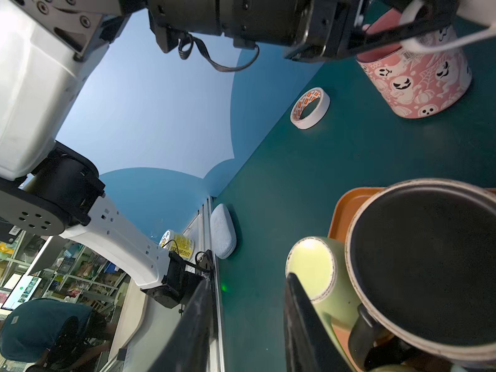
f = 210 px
(1) Sweeping your eyes across from the right edge, would the tray at column 347, row 205 be seen after or before the midpoint?
Solution: Before.
(2) From the camera's perspective, if the gripper moves sideways to knock the pink mug at column 422, row 83 aside, is the gripper side closest to the pink mug at column 422, row 83 its right or left?
Solution: Right.
